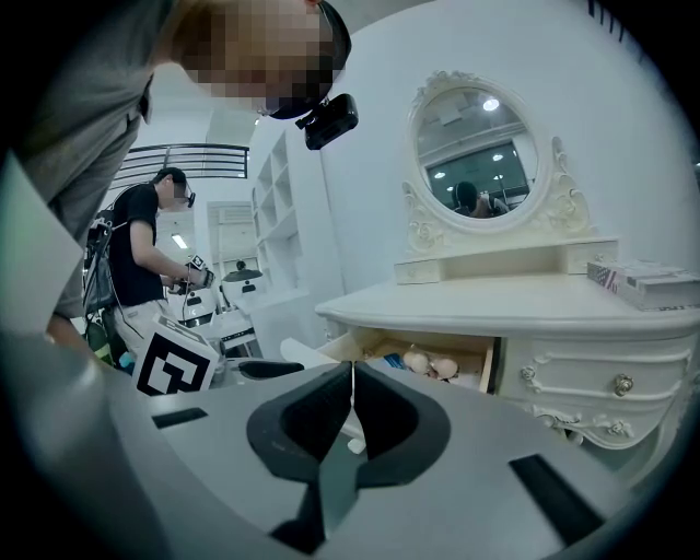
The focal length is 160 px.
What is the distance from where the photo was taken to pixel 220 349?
0.153 metres

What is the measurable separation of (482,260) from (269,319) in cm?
90.5

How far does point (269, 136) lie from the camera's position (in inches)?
61.30

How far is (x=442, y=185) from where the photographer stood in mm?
556

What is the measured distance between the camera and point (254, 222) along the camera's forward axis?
1.539 m

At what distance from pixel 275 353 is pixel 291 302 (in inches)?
10.98

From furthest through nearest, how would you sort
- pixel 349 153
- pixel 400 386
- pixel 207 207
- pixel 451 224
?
pixel 207 207 > pixel 349 153 > pixel 451 224 > pixel 400 386

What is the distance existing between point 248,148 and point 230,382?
161.96 inches

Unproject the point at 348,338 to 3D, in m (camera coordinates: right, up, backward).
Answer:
(-0.013, -0.141, -0.404)

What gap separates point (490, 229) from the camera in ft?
1.458

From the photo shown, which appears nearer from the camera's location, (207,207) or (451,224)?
(451,224)

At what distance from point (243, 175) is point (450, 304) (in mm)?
3706

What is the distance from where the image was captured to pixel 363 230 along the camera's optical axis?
0.869 m

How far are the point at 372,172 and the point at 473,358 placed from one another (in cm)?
86.4

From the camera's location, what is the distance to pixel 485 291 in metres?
0.320

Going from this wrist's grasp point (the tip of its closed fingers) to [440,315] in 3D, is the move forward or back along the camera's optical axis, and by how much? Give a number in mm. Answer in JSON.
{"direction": "forward", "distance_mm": 151}

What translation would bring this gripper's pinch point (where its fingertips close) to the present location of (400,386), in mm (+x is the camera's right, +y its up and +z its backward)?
(31, 0, 33)

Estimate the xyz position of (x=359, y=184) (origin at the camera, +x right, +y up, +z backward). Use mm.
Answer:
(31, 532, -824)

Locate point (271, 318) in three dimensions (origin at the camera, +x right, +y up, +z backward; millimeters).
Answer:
(-401, -180, -757)

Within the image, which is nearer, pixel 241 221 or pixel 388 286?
pixel 388 286

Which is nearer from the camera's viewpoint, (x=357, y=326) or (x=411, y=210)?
(x=357, y=326)

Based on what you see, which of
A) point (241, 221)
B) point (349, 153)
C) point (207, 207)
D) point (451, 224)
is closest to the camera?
point (451, 224)

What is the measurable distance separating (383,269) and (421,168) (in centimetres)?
49.4

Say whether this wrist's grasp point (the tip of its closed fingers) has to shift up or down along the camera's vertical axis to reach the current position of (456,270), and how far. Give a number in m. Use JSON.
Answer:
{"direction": "up", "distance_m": 0.093}

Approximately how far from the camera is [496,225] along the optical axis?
43.1 centimetres

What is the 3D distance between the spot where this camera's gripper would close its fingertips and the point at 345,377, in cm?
1.4

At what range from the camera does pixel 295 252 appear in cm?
146.0
